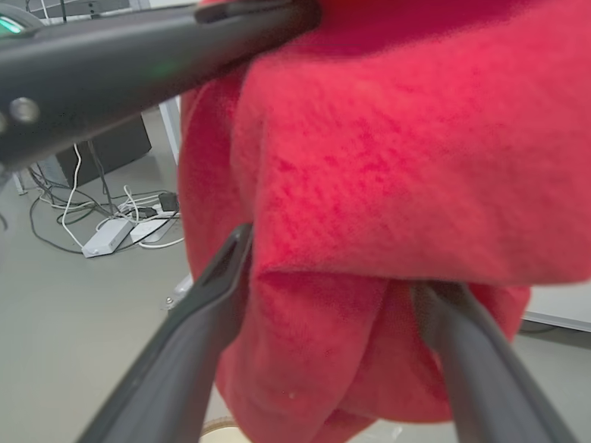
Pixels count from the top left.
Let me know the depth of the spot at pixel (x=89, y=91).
The camera is 7.4 cm from the spot at pixel (x=89, y=91).
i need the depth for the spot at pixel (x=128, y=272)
The camera is 111.2 cm from the spot at pixel (x=128, y=272).
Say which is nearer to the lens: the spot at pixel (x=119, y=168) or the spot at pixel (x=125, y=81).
the spot at pixel (x=125, y=81)
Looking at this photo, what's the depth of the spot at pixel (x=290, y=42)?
About 8.5 cm.
